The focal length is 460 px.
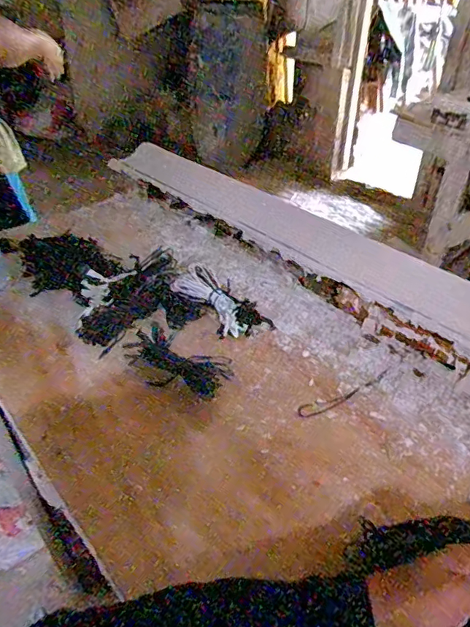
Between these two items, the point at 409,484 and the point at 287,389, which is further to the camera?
the point at 287,389

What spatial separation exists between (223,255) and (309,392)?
324mm

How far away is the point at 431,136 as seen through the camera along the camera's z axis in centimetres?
135.3

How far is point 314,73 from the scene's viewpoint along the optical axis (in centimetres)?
254.2

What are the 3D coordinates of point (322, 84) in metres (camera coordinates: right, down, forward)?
(0.480, -1.260, 2.545)

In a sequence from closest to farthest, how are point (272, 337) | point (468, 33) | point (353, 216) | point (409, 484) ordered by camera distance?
point (409, 484) < point (272, 337) < point (468, 33) < point (353, 216)

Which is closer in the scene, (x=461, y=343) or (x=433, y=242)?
(x=461, y=343)

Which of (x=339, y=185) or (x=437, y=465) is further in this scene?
(x=339, y=185)

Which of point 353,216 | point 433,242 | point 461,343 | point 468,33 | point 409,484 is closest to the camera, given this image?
point 409,484

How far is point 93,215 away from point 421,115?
1.02 meters

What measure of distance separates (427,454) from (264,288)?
33.6 centimetres

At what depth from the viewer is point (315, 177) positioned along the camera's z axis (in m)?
2.74

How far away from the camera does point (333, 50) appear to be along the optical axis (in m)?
2.40

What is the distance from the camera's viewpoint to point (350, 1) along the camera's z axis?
225.3 cm

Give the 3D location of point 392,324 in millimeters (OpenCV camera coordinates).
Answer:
(211, 15, 620)

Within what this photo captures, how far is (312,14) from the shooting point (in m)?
2.44

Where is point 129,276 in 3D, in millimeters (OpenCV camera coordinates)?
(-148, -52, 650)

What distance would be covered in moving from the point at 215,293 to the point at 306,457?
26.0 cm

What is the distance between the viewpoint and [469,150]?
1304 millimetres

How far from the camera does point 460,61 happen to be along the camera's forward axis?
200.2 centimetres

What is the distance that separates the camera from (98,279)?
2.055 feet

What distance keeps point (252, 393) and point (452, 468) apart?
0.23 metres

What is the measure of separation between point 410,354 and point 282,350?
0.17 metres
